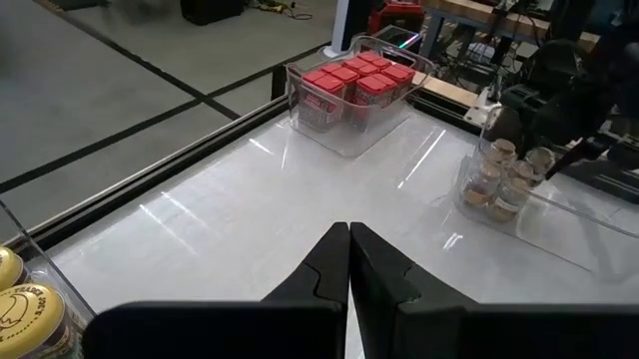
Horizontal and vertical move so the jaws point at the tan-lidded jar at (38, 334) (cm)? No need to be exact. Answer in JSON. Use signs: + is left and up. -> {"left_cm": 19, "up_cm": -11}
Project the fingertip-to-tan-lidded jar at (38, 334) vector onto the approach axis: how long is it (cm)? No need to be exact. Answer in JSON. -> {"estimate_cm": 6}
